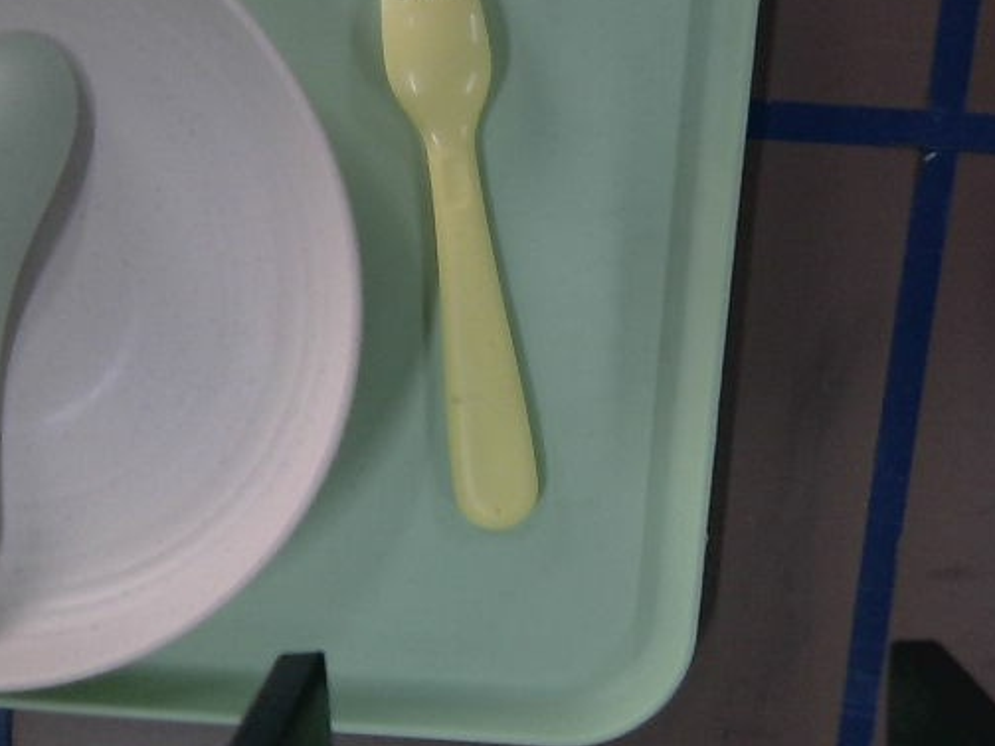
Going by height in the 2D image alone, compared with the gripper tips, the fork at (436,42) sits higher.
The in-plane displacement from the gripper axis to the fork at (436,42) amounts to 0.04 metres to the left and 0.12 metres up.
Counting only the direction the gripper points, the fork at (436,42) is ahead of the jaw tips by 0.08 metres.
